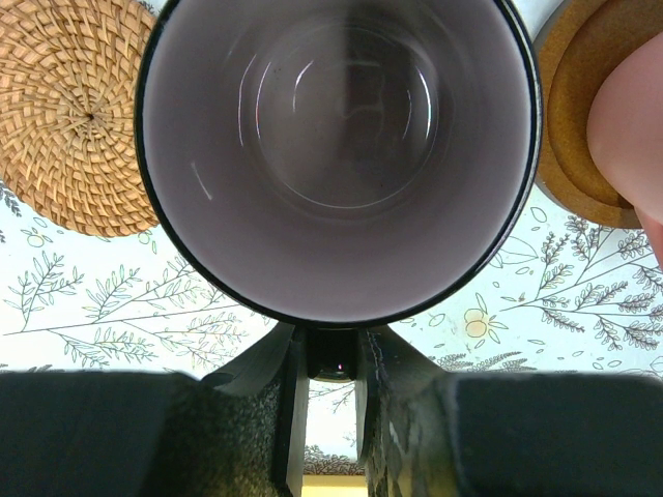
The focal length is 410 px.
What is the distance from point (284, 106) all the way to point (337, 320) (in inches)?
3.35

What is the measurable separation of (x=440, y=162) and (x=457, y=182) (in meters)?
0.019

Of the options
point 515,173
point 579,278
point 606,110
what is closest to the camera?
point 515,173

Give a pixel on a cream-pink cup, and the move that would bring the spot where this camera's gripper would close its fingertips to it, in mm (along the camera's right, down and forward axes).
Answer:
(631, 124), offset (98, -61, -18)

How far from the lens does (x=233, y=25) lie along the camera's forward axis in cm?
10.2

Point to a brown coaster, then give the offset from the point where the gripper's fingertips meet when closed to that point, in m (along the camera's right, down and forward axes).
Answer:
(580, 135), offset (0.103, -0.068, 0.017)

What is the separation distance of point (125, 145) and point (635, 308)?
0.258 meters

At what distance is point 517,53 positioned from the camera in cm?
8.5

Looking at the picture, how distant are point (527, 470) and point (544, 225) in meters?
0.184

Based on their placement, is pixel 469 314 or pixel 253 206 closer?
pixel 253 206

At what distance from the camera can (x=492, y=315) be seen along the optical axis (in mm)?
207

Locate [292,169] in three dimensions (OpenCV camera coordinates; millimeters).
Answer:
(-15, -30, 147)

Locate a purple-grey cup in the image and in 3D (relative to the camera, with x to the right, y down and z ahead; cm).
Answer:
(337,155), at (0.1, -3.6, 15.2)

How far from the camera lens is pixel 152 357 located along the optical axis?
0.729ft

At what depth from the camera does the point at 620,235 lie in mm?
191

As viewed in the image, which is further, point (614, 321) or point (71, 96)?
point (614, 321)

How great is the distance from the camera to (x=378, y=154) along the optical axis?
5.99 inches

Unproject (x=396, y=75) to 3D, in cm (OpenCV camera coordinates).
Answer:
(2.3, -6.6, 14.9)

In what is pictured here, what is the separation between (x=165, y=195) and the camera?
93 mm

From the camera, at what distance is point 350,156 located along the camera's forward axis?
15.3cm
